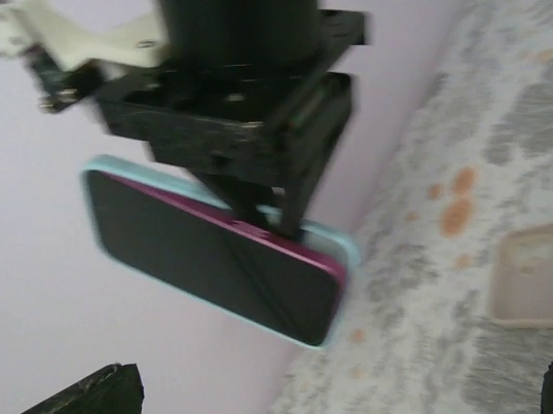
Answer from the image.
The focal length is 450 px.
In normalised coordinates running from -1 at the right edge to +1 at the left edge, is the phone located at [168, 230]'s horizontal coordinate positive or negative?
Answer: Positive
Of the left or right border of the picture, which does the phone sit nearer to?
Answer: Left
